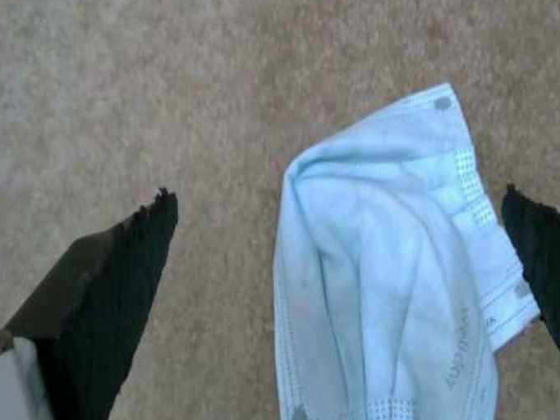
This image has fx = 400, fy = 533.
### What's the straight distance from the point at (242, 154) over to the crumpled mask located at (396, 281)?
0.082 meters.

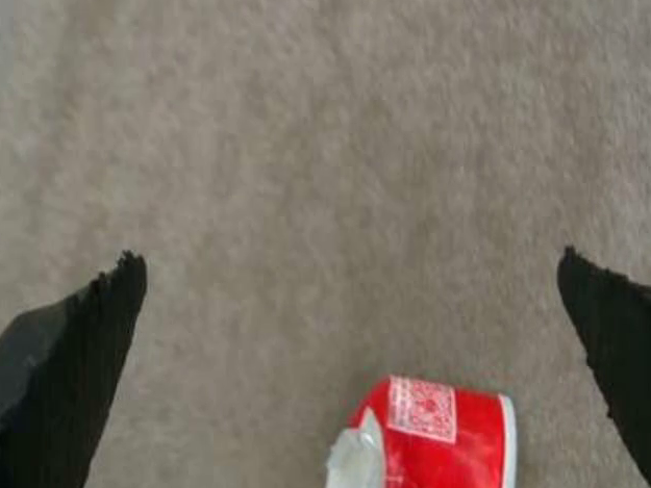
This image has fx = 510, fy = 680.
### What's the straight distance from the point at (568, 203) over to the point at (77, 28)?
0.416 meters.

